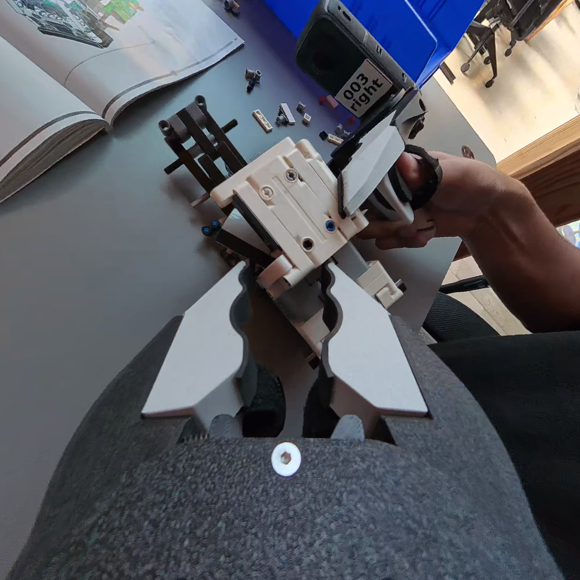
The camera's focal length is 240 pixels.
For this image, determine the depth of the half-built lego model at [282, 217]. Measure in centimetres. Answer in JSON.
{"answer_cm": 12.7}
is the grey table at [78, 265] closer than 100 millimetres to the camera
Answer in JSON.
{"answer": false}
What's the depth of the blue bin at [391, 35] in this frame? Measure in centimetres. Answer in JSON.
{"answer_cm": 24.9}
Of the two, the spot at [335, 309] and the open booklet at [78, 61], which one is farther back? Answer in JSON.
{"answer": "open booklet at [78, 61]"}
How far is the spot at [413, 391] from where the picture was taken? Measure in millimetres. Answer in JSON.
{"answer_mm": 67}
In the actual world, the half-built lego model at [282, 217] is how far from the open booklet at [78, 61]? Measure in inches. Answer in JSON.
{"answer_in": 8.2}
